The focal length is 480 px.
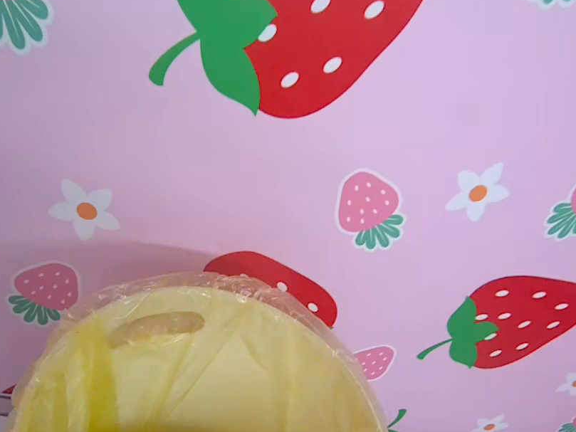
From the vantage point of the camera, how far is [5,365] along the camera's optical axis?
566 mm

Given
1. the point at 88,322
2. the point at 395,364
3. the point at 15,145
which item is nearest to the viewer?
the point at 88,322

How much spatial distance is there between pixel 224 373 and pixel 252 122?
226 mm

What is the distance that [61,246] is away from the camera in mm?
488

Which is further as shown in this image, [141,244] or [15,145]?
[141,244]

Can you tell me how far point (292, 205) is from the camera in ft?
1.62

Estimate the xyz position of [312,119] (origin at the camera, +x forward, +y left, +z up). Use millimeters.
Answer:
(446, -21, 76)

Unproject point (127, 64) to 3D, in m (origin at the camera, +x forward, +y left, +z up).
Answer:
(0.406, 0.129, 0.108)

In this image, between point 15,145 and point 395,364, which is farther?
point 395,364

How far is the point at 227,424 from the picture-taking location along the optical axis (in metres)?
0.49

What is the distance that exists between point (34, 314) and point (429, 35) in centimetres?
47.9

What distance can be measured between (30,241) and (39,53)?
7.00 inches

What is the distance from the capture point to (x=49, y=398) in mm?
317

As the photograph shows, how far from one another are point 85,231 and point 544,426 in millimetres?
771

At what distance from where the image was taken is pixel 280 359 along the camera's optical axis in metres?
0.44

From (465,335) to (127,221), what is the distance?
44.7cm

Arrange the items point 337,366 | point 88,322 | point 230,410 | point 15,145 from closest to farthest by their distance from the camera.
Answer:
point 88,322 < point 337,366 < point 15,145 < point 230,410

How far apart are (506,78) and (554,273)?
25.9cm

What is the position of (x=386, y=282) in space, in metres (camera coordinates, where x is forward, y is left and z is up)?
(0.561, -0.116, -0.078)

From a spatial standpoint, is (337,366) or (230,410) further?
(230,410)

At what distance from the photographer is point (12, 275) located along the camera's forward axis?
0.50 meters

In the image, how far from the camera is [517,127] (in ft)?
1.53

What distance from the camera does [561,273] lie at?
57.7cm
